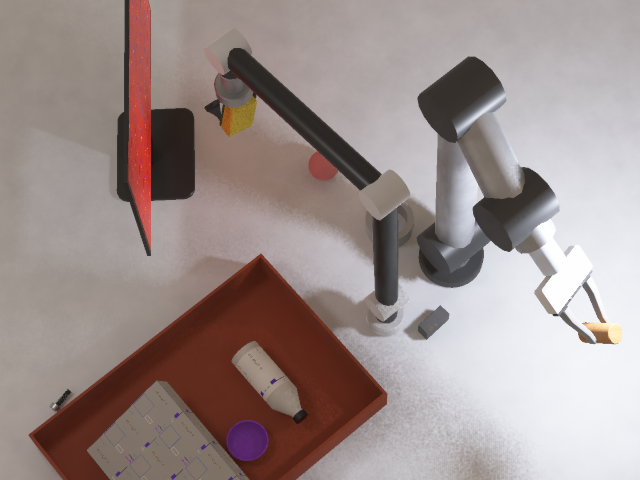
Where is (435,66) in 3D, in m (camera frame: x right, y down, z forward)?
(0.259, -0.389, 3.445)

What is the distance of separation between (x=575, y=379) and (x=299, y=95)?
87.6 cm

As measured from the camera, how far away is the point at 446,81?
2.618 m

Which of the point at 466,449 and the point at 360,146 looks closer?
the point at 466,449

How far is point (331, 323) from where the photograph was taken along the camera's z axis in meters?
3.214

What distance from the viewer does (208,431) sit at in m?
3.047

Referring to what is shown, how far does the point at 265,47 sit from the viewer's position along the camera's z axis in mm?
3472

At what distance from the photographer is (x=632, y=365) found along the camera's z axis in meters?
3.166

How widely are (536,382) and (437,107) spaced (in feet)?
2.605

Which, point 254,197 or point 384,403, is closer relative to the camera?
point 384,403

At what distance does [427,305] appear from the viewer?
3225mm

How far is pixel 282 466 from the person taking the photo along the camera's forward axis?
10.155 ft

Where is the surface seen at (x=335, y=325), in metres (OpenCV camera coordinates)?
(0.032, 0.179, 3.212)

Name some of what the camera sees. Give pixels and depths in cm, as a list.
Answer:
- box [433,322]: 317.1 cm
- sponge [238,117]: 311.7 cm

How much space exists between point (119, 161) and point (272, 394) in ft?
2.130

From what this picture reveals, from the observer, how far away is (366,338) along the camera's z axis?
10.498 ft

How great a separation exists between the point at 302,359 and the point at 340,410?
0.135 meters

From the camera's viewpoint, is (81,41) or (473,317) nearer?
(473,317)
